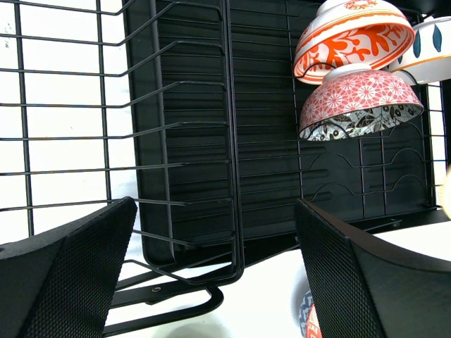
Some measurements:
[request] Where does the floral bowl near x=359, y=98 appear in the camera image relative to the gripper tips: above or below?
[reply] Above.
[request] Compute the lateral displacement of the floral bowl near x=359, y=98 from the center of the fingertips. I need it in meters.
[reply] Right by 0.120 m.
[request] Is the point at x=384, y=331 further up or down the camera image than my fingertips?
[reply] Down.
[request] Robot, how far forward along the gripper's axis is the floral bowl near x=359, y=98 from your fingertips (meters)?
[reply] 0.116 m.
